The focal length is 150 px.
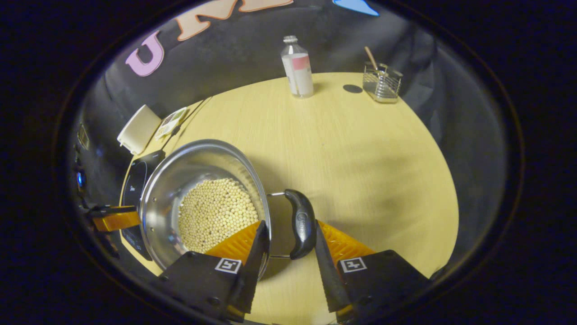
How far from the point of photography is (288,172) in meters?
0.233

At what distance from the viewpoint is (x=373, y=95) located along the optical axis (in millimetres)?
282

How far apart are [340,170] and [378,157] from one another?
0.255 feet

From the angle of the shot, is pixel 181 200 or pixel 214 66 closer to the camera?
pixel 181 200

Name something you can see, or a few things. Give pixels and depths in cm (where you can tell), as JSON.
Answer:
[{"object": "pot", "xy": [180, 176], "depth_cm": 22.1}, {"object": "wire basket", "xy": [382, 84]}, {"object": "bottle", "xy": [297, 68], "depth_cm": 25.0}]

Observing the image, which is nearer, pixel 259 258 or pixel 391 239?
pixel 259 258

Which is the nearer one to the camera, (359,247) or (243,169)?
(359,247)

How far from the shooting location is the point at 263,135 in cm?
28.8

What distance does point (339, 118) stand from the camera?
0.276 metres

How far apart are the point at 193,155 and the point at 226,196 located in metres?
0.096

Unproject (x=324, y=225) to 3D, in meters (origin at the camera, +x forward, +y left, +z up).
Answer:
(0.129, -0.034, -0.065)

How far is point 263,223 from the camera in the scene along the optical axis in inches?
5.24

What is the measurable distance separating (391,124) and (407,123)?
55 mm

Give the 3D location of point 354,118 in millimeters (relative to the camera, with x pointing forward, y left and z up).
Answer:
(268, -137, 113)

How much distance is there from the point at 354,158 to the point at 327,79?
340 millimetres

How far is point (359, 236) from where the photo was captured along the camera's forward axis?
0.160m

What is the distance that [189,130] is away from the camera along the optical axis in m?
0.372

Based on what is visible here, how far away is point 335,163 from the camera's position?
0.225 meters
